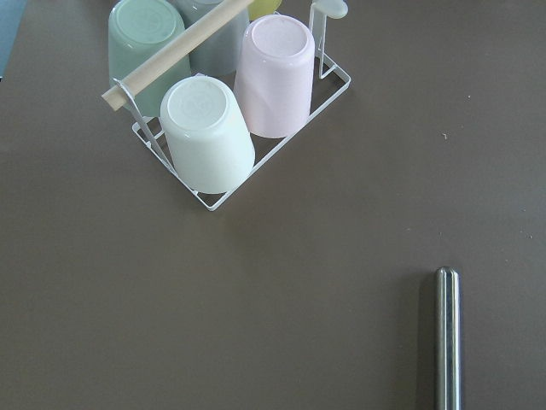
Input: Is pixel (x=216, y=131) nearer to the point the photo was taken from than pixel (x=333, y=260)? Write 1 for yes and 0 for no.
Output: 1
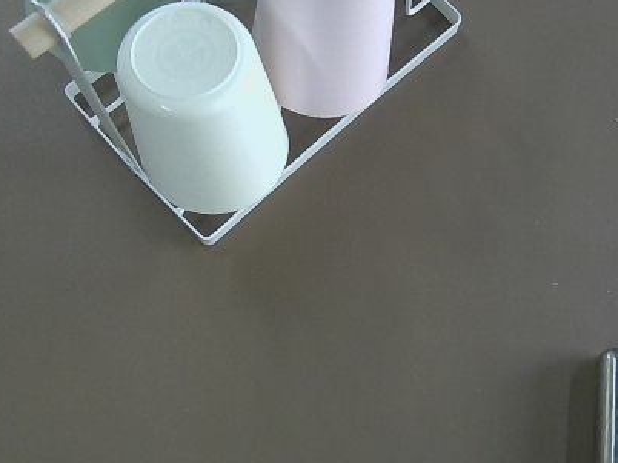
Input: Is pixel (x=491, y=106) nearer to the point the photo was taken from than pixel (x=228, y=140)? Write 1 for yes and 0 for no.
Output: 0
